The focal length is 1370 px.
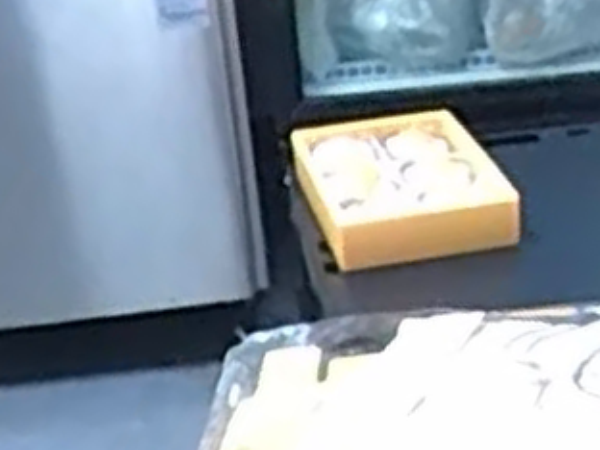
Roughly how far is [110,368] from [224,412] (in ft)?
3.367

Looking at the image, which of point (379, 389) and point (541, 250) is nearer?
point (379, 389)

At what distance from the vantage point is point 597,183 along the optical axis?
61.43 inches

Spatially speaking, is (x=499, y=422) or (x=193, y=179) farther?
(x=193, y=179)

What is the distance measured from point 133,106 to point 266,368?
896 mm

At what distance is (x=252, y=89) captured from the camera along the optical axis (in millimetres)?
1965

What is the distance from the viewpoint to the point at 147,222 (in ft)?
6.964

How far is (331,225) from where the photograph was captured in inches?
55.03

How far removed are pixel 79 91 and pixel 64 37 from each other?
91mm

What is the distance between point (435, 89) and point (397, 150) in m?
0.549

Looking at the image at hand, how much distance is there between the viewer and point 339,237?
139.5 cm

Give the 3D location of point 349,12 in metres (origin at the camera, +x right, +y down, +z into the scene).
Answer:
(0.077, -0.332, 2.136)

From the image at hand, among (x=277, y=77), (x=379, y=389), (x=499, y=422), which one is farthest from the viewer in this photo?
(x=277, y=77)

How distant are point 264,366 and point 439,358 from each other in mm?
154

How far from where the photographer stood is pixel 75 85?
2063mm

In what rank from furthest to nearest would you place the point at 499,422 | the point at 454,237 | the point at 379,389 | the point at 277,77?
the point at 277,77 → the point at 454,237 → the point at 379,389 → the point at 499,422

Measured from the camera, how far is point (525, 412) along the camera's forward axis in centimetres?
100.7

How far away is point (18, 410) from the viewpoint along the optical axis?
84.40 inches

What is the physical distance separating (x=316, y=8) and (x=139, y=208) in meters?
0.419

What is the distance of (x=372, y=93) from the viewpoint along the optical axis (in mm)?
2077

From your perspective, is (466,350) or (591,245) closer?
(466,350)

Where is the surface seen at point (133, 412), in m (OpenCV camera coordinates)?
(-0.245, 0.278, 2.071)

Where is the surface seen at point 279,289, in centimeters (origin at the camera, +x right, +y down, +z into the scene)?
(-2.9, 9.5, 203.4)
